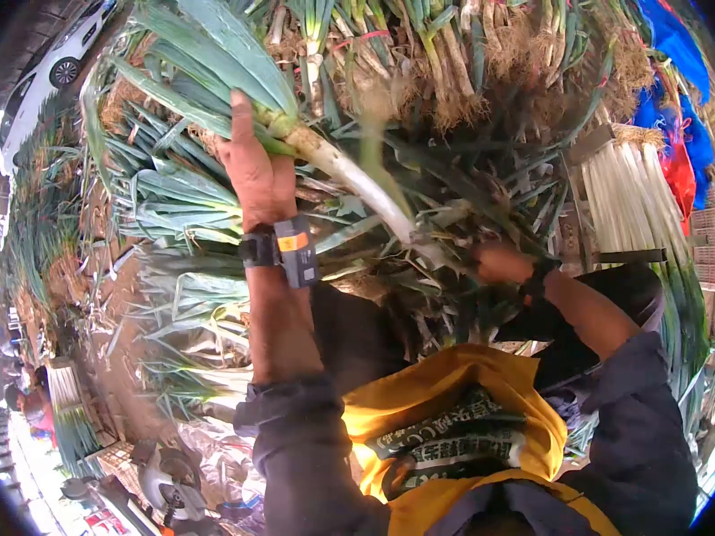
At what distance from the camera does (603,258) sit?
0.461 meters

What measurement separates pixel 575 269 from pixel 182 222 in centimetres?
120.1

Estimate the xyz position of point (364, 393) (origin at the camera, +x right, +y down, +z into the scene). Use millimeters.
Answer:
(9, 178, 364)

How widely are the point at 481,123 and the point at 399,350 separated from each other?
2.068 ft

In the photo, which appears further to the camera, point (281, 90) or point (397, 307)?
point (397, 307)

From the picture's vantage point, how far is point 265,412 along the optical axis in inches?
9.38

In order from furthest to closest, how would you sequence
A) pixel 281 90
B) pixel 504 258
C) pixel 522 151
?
pixel 522 151 > pixel 504 258 > pixel 281 90

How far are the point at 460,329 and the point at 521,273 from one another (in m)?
0.321

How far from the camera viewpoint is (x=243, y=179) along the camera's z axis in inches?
10.13

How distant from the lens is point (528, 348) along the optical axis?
0.724 metres

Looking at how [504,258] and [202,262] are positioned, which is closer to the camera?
[504,258]

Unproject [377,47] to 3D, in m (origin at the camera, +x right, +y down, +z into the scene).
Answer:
(0.047, -0.545, 0.520)

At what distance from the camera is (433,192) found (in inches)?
25.25

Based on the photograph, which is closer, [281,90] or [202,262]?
[281,90]

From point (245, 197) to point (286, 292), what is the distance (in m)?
0.112

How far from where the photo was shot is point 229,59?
0.687ft

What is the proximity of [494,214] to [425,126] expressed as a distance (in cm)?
28.7

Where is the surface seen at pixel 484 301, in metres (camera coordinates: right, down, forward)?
(0.309, 0.081, 0.618)

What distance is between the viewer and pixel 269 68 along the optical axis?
0.751 feet

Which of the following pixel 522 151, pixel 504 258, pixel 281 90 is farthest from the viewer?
pixel 522 151

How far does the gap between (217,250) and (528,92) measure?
104.4 cm

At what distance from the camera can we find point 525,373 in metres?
0.350

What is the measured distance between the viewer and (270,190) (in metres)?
0.268
